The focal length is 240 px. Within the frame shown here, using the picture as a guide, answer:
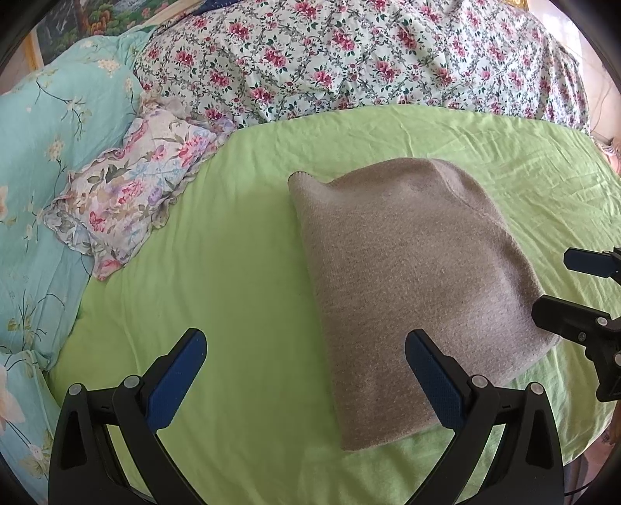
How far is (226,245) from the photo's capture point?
325 mm

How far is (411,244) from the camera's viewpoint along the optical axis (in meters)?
0.190

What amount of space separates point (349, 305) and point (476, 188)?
0.220 meters

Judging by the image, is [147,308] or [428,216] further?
[147,308]

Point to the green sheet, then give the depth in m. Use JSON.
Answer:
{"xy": [233, 272], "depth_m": 0.293}

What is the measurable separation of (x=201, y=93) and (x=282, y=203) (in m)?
0.399

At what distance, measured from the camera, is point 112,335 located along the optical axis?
24.6 centimetres

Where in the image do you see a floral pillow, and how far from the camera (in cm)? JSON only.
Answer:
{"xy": [132, 194], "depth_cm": 35.2}

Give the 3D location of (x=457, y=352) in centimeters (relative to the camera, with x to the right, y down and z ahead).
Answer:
(11.4, 7.0, 14.5)

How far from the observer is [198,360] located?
0.098m

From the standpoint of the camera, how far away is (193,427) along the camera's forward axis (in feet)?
0.574

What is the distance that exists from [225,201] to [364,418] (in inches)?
14.52

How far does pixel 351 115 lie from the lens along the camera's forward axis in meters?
0.444

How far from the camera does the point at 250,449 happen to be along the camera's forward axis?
0.160 m

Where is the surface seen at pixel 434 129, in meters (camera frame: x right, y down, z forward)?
(0.258, -0.263, 0.383)

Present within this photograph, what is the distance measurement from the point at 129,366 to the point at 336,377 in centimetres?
25.5

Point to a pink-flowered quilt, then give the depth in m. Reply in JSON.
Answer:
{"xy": [369, 58], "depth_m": 0.369}

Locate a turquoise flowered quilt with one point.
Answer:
(43,175)

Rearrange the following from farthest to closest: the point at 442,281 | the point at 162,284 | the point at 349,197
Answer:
the point at 162,284, the point at 349,197, the point at 442,281

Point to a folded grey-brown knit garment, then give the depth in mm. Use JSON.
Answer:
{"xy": [411, 288], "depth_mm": 171}

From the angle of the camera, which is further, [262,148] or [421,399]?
[262,148]

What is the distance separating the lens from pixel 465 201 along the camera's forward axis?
21.7cm
